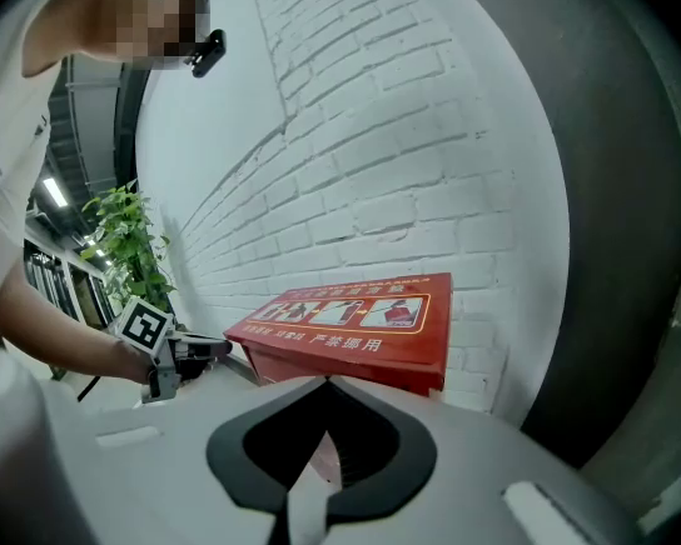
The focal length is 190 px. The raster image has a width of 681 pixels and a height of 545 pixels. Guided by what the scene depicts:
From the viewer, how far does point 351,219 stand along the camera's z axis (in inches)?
14.83

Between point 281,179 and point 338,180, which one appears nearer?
point 338,180

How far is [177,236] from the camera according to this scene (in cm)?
105.3

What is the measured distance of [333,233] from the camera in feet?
1.340

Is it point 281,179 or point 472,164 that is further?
point 281,179

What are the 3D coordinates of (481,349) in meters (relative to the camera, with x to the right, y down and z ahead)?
(0.272, 0.143, 0.303)

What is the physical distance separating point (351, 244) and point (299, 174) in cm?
20.3

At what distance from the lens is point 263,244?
0.550 meters

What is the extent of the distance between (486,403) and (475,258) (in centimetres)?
33.0

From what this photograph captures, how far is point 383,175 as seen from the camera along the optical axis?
0.318 metres

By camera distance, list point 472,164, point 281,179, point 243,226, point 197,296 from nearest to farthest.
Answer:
point 472,164, point 281,179, point 243,226, point 197,296

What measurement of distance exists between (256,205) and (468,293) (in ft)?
1.872

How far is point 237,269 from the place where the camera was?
686 millimetres

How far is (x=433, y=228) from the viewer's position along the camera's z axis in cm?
30.2

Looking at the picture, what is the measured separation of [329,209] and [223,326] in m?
1.033

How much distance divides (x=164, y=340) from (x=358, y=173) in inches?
17.38

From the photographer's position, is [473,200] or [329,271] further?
[329,271]

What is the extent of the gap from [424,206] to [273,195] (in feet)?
1.218

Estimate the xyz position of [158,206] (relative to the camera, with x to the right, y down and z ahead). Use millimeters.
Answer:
(-1603, -620, 1225)

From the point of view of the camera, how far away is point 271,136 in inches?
16.07

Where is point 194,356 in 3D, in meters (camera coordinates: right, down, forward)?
(-0.231, 0.133, 0.235)

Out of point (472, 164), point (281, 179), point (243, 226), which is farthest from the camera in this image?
point (243, 226)

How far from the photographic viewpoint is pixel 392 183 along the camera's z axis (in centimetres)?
31.4
